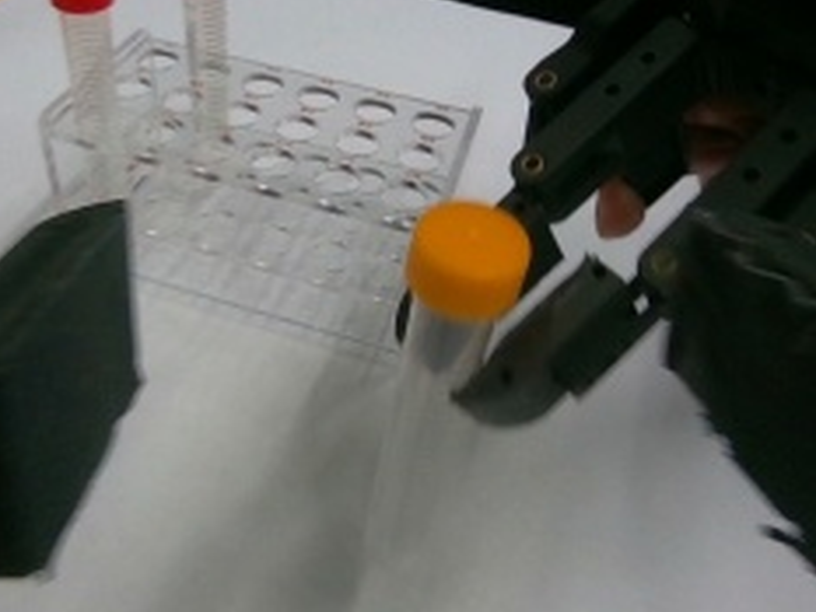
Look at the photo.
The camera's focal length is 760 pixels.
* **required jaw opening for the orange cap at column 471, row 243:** 0.8 in
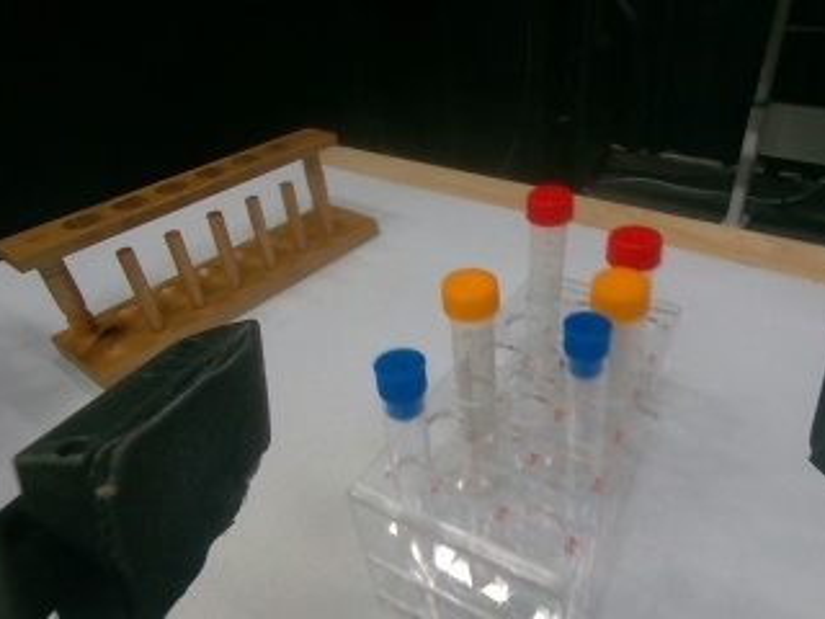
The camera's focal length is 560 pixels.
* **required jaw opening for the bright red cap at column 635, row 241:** 0.8 in
